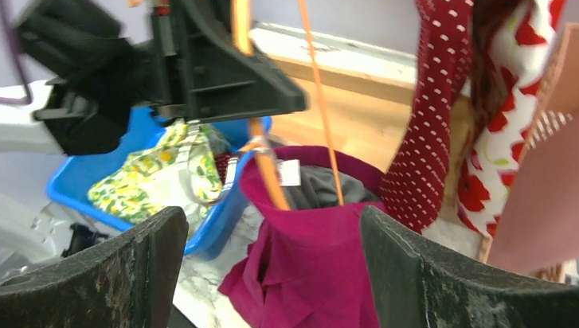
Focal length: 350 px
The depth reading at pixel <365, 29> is 0.856 metres.
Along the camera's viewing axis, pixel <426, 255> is 0.089 metres out.
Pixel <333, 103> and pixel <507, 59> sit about 0.506 metres from each other.
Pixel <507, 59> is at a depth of 0.288 metres.
